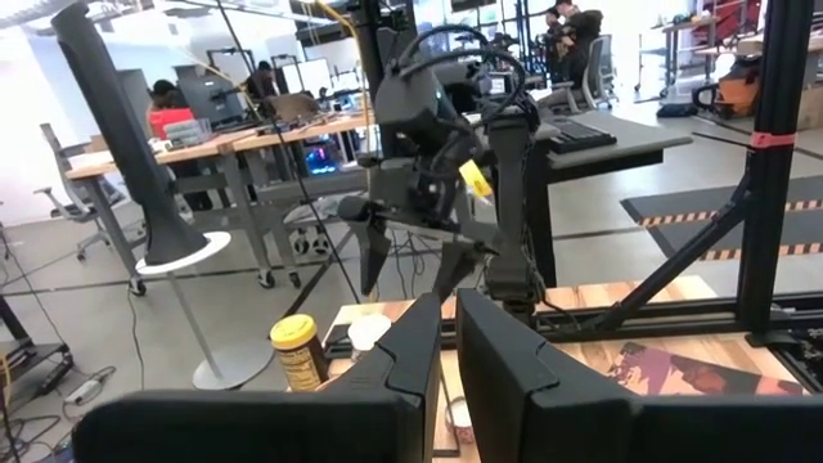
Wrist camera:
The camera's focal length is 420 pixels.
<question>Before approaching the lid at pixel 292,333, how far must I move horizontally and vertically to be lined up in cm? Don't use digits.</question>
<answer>left: fourteen centimetres; down: twenty centimetres</answer>
